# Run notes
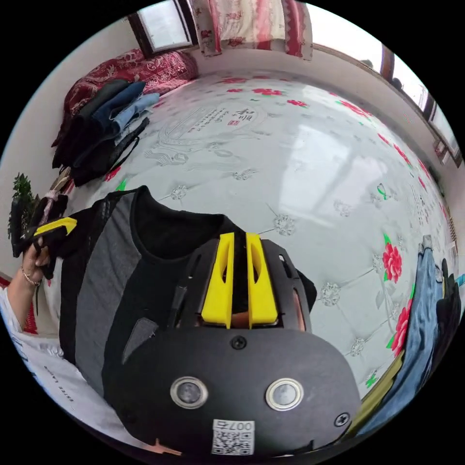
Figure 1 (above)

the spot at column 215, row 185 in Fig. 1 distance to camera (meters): 0.220
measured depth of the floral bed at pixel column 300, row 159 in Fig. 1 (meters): 0.224
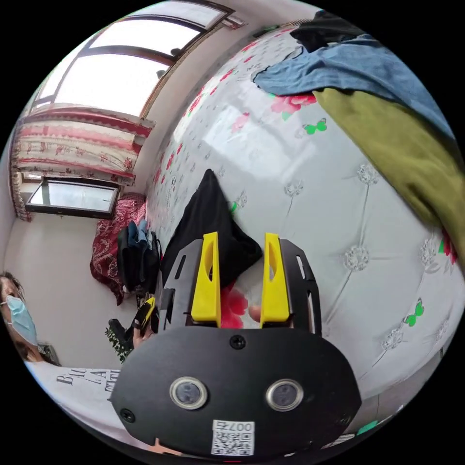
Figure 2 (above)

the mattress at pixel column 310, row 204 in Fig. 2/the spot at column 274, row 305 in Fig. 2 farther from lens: mattress at pixel column 310, row 204 in Fig. 2
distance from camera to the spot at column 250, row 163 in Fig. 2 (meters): 0.272
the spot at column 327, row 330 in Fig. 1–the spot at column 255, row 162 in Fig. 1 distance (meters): 0.296
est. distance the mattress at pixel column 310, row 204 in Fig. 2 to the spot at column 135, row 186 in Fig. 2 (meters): 1.959
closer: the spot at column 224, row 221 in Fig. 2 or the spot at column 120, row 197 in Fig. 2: spot at column 224, row 221 in Fig. 2
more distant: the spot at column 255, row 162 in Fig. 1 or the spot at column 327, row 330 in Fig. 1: spot at column 255, row 162 in Fig. 1
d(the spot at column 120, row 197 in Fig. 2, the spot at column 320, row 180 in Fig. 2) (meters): 2.067
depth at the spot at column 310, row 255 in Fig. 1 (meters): 0.168
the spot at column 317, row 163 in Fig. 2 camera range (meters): 0.168
